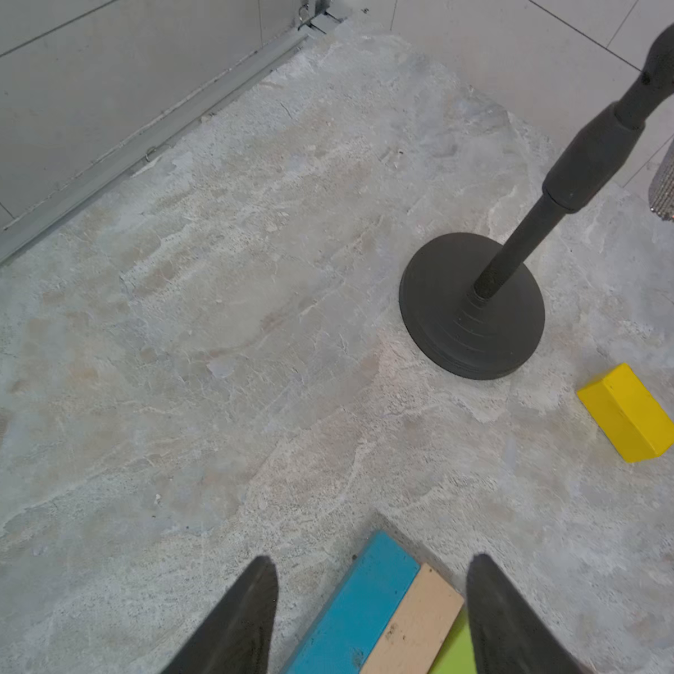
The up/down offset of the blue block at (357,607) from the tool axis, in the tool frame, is 4 inches down.
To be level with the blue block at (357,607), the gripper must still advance 2 inches.
